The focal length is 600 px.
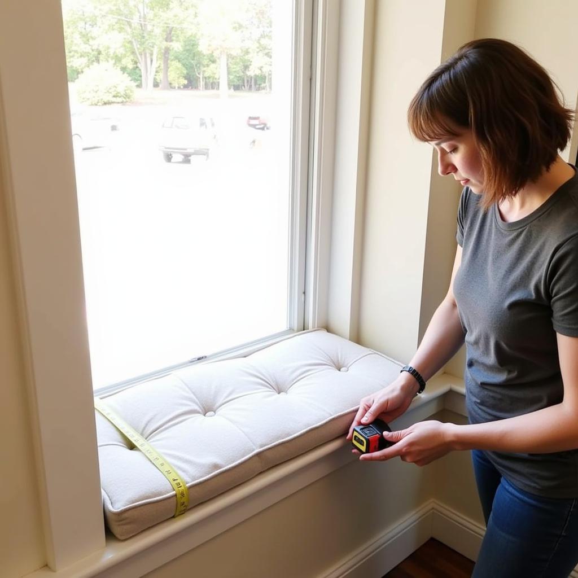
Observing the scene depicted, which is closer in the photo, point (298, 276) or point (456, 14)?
point (456, 14)

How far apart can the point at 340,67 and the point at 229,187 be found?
1.51 feet

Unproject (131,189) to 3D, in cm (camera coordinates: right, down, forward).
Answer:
(-38, -24, 143)

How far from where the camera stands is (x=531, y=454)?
1.09m

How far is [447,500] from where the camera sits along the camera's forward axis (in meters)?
1.89

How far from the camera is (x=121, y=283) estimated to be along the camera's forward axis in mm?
1477

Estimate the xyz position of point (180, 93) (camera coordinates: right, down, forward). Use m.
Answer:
(-0.26, -0.47, 1.44)

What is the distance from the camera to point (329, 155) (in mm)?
1741

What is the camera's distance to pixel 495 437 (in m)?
1.08

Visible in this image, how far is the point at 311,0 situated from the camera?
1624 millimetres

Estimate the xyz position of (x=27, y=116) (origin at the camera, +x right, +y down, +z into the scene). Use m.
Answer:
(-0.36, -0.24, 0.83)

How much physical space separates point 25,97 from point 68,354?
1.27ft

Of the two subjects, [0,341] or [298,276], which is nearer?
[0,341]

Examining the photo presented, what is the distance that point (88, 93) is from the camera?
129 centimetres

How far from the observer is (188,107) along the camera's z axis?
4.81ft

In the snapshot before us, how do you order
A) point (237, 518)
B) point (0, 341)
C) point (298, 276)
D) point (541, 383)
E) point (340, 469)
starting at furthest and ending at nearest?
point (298, 276)
point (340, 469)
point (237, 518)
point (541, 383)
point (0, 341)

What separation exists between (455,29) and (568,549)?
1.20 m

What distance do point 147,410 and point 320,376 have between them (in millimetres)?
466

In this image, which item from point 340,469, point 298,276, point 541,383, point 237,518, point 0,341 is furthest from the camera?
point 298,276

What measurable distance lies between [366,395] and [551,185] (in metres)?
0.73

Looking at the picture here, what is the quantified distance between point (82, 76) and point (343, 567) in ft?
4.61

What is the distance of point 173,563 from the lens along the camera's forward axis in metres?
1.20

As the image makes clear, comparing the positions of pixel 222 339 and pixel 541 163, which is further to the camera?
pixel 222 339
